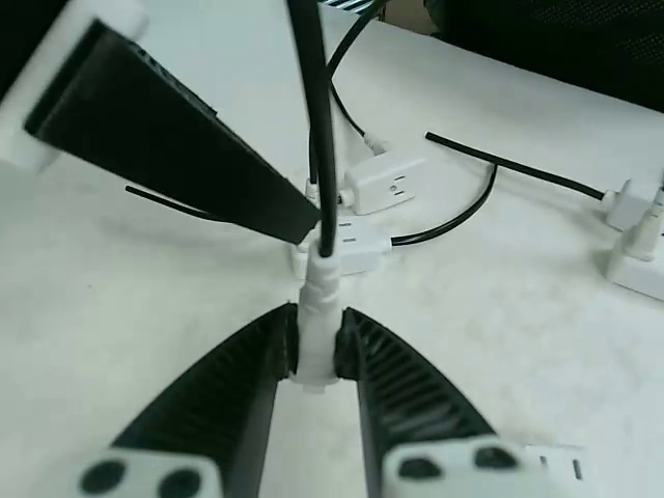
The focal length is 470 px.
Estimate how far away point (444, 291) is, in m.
0.25
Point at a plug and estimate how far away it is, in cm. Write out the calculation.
Position in the image: (388, 178)
Endpoints: (375, 156), (393, 206)
Apparent size = sqrt((393 - 375)^2 + (206 - 156)^2) = 53 px
Actual size ≈ 3.3 cm
Distance = focal length * actual size / apparent size = 470 * 3.3 / 53 = 29.3 cm
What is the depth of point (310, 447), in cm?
19.5
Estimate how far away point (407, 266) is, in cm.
26.4
